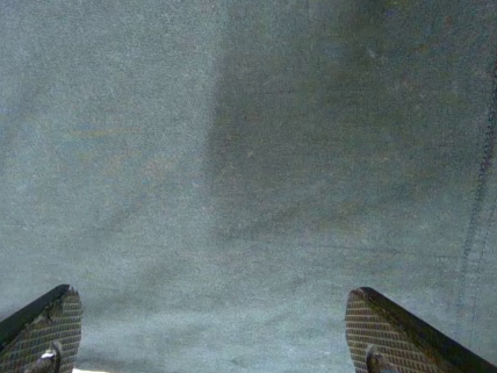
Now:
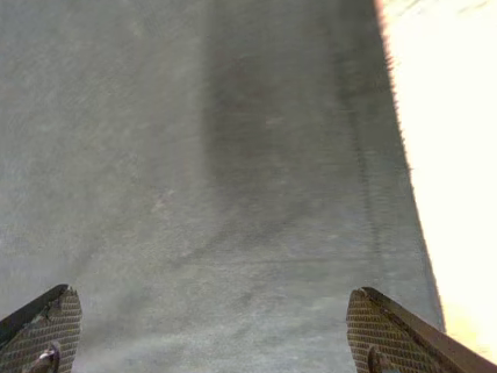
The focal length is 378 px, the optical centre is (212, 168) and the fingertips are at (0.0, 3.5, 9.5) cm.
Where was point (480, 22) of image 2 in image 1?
out of view
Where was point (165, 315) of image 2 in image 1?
[196, 291]
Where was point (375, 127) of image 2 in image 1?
out of view
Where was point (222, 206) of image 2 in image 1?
[304, 177]
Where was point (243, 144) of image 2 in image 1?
[353, 109]
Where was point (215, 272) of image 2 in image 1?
[270, 251]
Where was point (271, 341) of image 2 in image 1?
[306, 332]
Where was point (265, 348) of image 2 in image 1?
[297, 339]
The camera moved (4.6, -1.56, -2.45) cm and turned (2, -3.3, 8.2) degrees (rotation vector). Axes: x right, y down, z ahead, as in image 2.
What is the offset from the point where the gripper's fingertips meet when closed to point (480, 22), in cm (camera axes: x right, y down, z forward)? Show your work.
Match in image 1: out of view, so can't triangulate
Depth by eye ~ 12.0 cm
Right of the camera = (x - centre x) * depth / focal length = (480 - 212) * 12.0 / 378 = 8.5 cm
Down from the camera = (y - centre y) * depth / focal length = (22 - 168) * 12.0 / 378 = -4.6 cm
Offset = (right, down, depth) - fingertips = (8.5, -4.6, 12.0) - (0.0, 3.5, 9.5) = (8.5, -8.1, 2.5) cm
Between the fingers? no
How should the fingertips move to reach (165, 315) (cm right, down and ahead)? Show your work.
Match in image 1: (196, 291)
Lens distortion: small
Corrected for the turn = (196, 291) rotated by (-2, 3.3, -8.2) degrees = (237, 305)
Disparity in x = 237 - 165 = 72 px
Pixels from centre = 237 - 212 = 25 px
Depth = (focal length * move right - pixels from centre * move ahead) / disparity = (378 * 4.6 - 25 * (-2.45)) / 72 = (1738.8 - (-61.25)) / 72 = 1800.05 / 72 = 25.0 cm
Right of the camera = (x - centre x) * depth / focal length = (165 - 212) * 25.0 / 378 = -3.1 cm
Down from the camera = (y - centre y) * depth / focal length = (315 - 168) * 25.0 / 378 = 9.7 cm
Offset = (right, down, depth) - fingertips = (-3.1, 9.7, 25.0) - (0.0, 3.5, 9.5) = (-3.1, 6.2, 15.5) cm
Between the fingers? no
